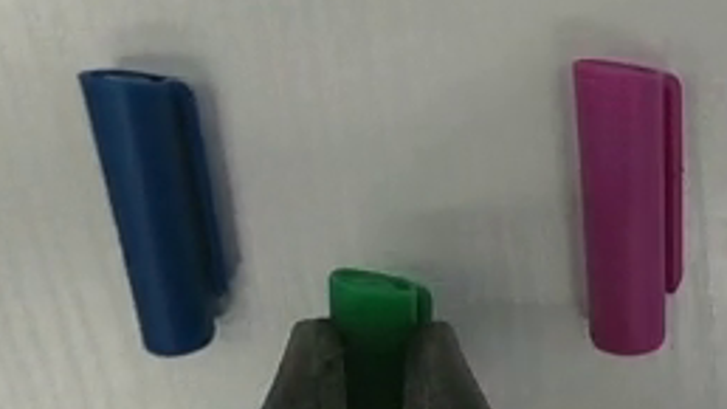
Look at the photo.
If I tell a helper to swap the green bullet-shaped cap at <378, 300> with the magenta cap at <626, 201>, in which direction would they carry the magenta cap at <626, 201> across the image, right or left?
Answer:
left
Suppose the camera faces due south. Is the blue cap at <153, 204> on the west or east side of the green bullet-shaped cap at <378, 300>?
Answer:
east
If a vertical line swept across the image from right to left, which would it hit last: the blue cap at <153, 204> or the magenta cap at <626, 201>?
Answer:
the blue cap
